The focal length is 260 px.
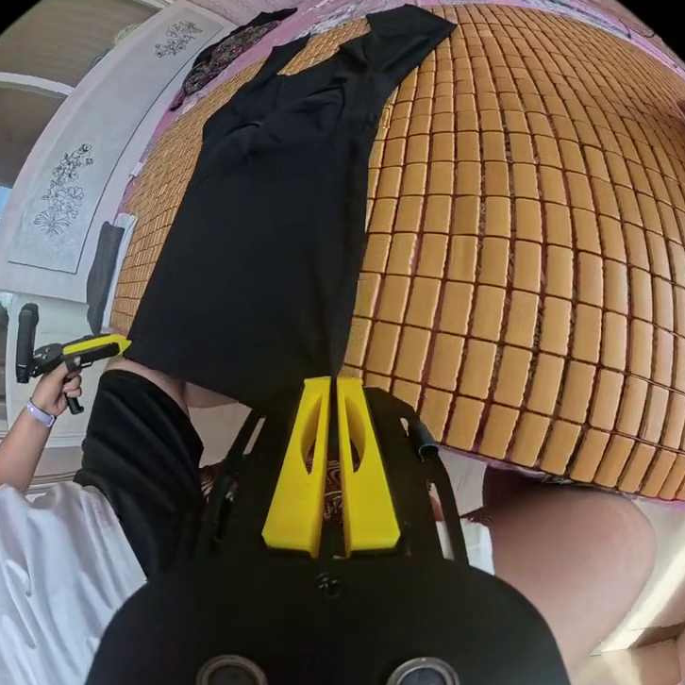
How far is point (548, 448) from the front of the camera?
126 mm

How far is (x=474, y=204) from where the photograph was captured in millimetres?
167

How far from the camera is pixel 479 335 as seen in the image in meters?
0.157

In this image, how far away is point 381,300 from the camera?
0.194m

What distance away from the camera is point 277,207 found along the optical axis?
9.77 inches

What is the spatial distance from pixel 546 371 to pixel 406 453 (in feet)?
0.397

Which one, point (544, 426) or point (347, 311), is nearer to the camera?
point (544, 426)

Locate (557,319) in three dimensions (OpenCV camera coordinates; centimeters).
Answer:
(13.3, -1.9, 13.4)

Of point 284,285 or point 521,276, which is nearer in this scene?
point 521,276

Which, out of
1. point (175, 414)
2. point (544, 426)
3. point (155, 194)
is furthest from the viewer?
point (155, 194)

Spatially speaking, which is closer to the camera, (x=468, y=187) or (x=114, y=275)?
(x=468, y=187)

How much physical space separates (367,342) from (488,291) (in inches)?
3.62

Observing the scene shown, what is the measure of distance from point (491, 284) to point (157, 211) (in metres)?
0.607

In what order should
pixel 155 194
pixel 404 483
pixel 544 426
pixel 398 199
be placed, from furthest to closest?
pixel 155 194 → pixel 398 199 → pixel 544 426 → pixel 404 483

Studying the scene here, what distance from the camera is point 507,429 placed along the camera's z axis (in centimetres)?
14.0

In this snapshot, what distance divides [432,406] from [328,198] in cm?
19.8

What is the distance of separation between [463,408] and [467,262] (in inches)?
3.78

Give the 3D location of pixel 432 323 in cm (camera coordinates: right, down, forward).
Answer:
(6.0, -1.4, 17.3)

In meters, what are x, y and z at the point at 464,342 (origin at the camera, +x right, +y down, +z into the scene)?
(0.079, -0.002, 0.161)

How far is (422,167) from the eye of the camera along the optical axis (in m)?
0.191

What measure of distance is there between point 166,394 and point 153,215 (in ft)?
1.298

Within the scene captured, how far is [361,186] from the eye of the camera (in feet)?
0.701

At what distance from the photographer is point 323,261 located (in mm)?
220
